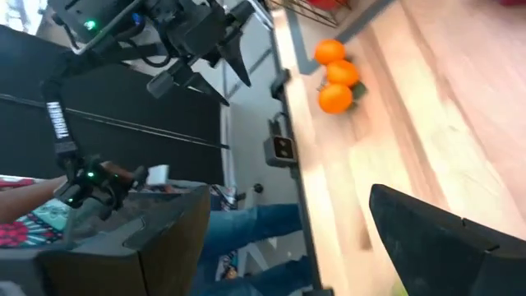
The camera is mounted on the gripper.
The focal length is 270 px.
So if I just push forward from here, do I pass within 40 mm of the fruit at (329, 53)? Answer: No
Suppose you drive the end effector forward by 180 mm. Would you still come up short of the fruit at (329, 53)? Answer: Yes
